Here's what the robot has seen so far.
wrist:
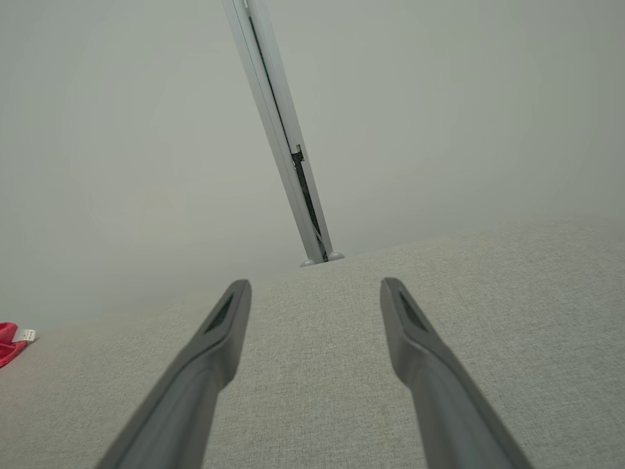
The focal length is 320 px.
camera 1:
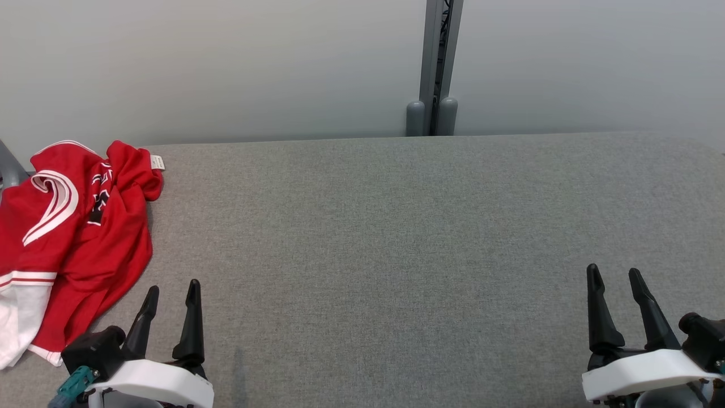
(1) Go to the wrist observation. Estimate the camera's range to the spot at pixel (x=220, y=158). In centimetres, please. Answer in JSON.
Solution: {"answer_cm": 70.5}
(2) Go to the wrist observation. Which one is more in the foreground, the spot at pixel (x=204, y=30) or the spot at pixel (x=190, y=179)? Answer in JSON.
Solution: {"answer": "spot at pixel (x=204, y=30)"}
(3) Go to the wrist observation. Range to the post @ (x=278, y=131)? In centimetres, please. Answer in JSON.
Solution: {"answer_cm": 68.6}
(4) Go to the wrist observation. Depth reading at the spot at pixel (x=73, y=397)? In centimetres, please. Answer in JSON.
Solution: {"answer_cm": 32.8}
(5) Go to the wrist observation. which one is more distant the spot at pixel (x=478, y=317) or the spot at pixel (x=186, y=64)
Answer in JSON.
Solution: {"answer": "spot at pixel (x=186, y=64)"}
